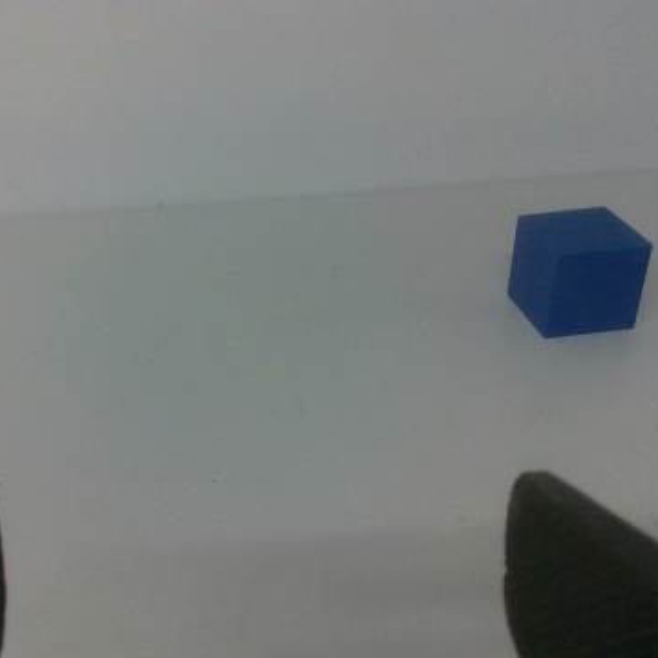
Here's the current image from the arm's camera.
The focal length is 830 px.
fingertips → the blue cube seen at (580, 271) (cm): 34.8
